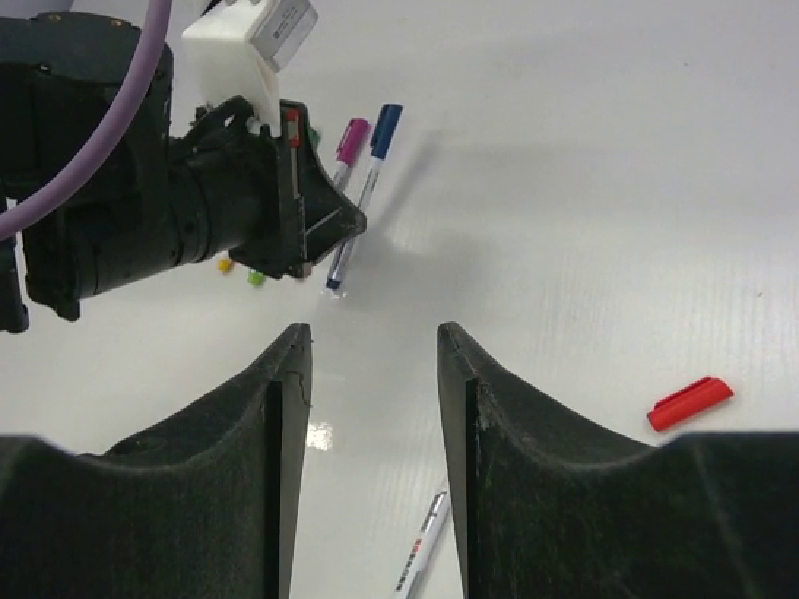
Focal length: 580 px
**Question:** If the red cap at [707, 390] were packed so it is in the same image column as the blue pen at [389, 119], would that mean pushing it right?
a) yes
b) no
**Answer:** b

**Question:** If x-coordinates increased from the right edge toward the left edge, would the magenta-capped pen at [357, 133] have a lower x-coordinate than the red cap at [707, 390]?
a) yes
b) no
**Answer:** b

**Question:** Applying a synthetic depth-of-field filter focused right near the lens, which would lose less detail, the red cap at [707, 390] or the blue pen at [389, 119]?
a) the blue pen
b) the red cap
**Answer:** b

